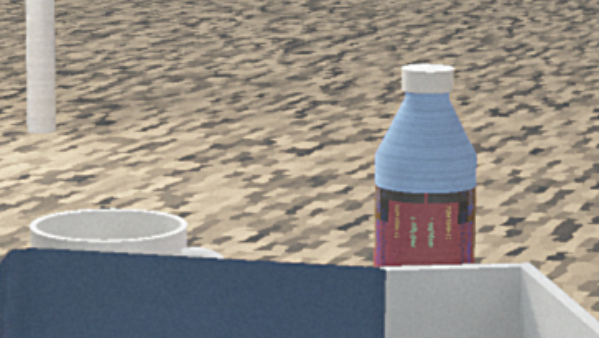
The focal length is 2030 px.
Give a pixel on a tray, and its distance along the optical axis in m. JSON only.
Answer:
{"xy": [188, 307], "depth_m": 0.948}

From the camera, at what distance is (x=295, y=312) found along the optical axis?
959 mm

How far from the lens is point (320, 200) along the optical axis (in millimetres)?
1681

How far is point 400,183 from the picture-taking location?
1186 mm

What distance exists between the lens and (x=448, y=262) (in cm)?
119.2

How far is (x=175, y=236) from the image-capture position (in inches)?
45.51

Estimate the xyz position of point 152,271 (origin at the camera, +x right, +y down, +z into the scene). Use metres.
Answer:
(-0.069, 0.048, 0.947)

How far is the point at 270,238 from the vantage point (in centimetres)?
153.6

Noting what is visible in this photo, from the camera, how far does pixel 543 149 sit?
76.13 inches

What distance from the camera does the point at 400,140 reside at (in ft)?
3.899
